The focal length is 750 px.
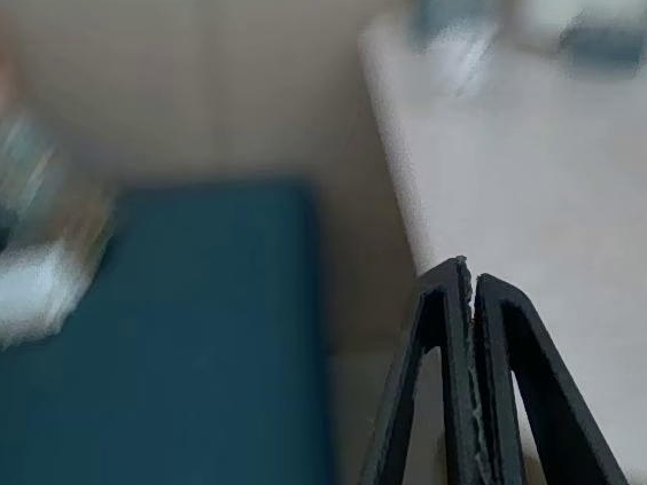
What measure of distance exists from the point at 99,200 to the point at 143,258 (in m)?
0.119

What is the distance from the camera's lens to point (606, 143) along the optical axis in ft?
2.694

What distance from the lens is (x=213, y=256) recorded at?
1238mm

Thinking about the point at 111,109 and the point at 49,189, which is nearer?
the point at 49,189

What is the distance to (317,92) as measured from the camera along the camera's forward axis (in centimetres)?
151.5

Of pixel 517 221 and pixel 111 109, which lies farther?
pixel 111 109

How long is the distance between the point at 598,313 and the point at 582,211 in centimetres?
17.1

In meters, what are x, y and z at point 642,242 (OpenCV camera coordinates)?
(0.275, -0.001, 0.619)

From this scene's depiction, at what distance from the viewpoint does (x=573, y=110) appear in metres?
0.917

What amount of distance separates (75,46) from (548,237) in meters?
1.087

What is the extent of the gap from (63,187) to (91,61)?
14.40 inches

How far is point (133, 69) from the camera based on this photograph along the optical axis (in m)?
1.471

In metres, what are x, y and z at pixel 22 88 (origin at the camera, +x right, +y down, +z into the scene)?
(-0.548, -0.279, 1.470)

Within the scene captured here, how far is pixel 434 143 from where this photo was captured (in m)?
0.835

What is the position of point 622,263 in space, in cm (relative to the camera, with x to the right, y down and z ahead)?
(24.4, 1.6, 58.9)

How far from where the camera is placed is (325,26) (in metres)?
1.454

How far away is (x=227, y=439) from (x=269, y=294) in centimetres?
31.5

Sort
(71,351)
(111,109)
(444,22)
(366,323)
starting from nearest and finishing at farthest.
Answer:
(71,351) → (444,22) → (111,109) → (366,323)

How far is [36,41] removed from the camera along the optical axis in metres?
1.430

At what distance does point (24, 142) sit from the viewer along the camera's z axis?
1.181 meters

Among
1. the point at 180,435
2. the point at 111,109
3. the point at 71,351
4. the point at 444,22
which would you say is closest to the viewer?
the point at 180,435

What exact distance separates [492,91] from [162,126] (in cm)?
75.7

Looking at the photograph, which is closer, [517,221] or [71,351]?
[517,221]
